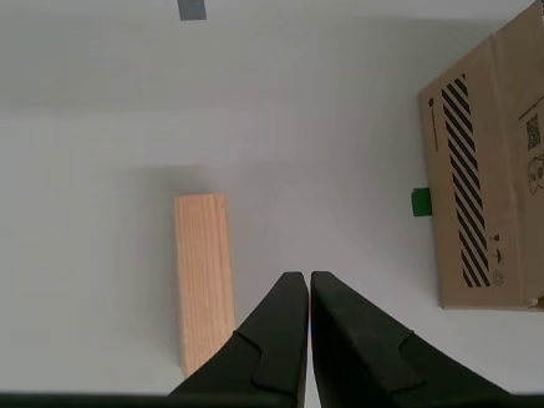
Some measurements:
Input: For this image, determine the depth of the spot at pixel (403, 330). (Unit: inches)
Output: Approx. 2.9 in
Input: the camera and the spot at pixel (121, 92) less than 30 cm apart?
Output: No
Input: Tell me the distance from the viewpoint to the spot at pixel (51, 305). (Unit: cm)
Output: Approx. 36.2 cm
